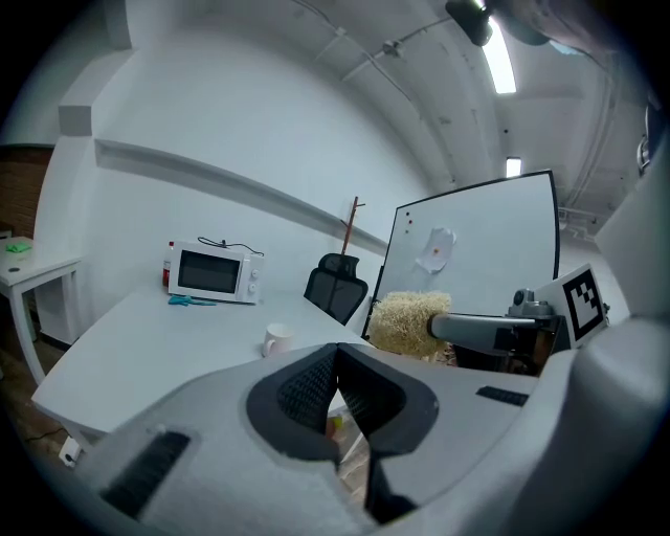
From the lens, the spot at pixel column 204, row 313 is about 20.2 in away.
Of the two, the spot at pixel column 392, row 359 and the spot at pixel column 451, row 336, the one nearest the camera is the spot at pixel column 392, row 359.
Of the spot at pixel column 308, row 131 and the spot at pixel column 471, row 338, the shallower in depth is the spot at pixel column 471, row 338.
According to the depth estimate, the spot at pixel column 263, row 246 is 45.6 in from the camera.
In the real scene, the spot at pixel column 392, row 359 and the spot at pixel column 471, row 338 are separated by 3.5 in, point to point.
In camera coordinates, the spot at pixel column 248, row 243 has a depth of 42.9 in.
